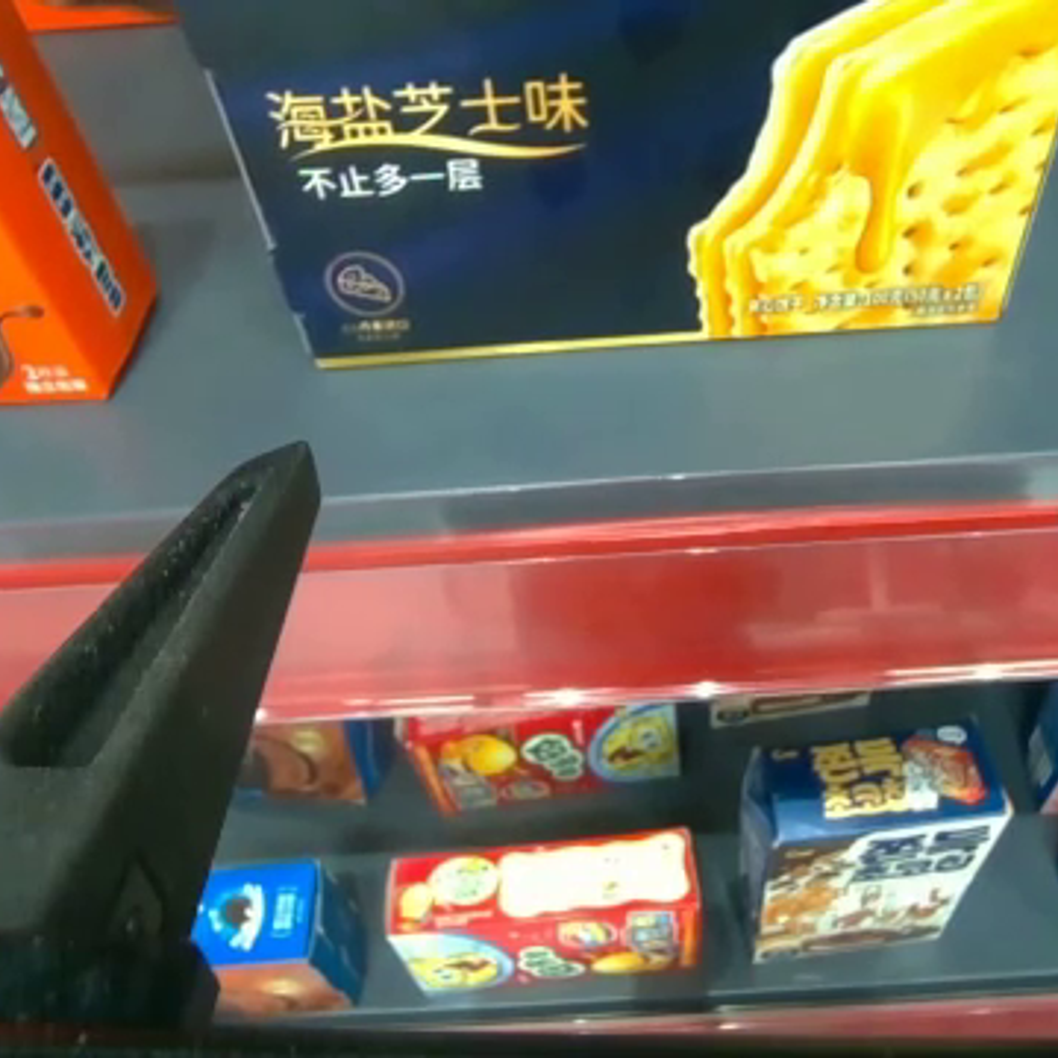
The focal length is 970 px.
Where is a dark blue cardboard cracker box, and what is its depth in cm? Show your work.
Location: (659, 163)
Endpoints: (248, 183), (1041, 183)
Apparent size = 1041 - 248 = 793 px
Actual size ≈ 19.9 cm
Distance from the camera = focal length · actual size / apparent size = 970 · 19.9 / 793 = 24.3 cm
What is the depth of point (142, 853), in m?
0.08
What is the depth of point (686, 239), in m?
0.25
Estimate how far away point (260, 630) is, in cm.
10.8
